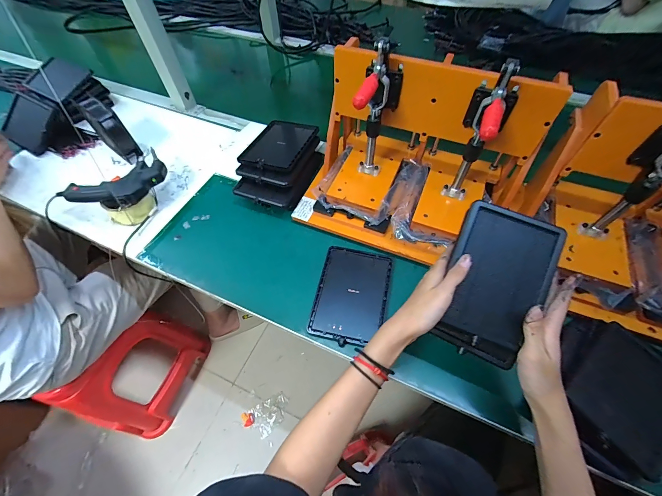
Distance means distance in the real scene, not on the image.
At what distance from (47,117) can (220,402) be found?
101.0cm

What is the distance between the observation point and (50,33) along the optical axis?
131.7 cm

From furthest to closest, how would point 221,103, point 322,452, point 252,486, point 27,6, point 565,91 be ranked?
point 27,6
point 221,103
point 565,91
point 322,452
point 252,486

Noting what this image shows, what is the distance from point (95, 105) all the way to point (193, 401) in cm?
100.2

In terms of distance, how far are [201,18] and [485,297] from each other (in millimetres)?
1332

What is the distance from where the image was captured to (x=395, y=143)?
70.4 cm

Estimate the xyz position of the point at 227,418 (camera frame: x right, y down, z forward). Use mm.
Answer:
(-376, 618, 1085)

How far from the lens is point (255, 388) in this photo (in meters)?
1.114

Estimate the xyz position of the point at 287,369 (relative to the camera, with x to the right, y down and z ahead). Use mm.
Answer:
(-164, 454, 1118)

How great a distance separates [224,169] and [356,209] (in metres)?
0.336

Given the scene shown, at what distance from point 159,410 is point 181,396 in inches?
4.35

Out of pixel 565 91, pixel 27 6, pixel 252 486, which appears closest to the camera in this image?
pixel 252 486

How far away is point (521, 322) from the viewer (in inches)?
13.74

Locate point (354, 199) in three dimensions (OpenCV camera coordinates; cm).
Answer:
(4.2, -8.8, 54.2)

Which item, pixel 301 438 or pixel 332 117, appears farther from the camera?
pixel 332 117

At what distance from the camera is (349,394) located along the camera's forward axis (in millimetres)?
331

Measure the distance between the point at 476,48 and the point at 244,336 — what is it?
1.260 metres

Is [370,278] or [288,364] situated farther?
[288,364]

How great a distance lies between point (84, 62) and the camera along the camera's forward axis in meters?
1.378

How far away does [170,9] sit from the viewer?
1.087 m

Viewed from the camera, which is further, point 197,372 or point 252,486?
point 197,372

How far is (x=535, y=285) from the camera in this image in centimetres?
35.9

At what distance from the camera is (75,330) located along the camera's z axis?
0.647 metres
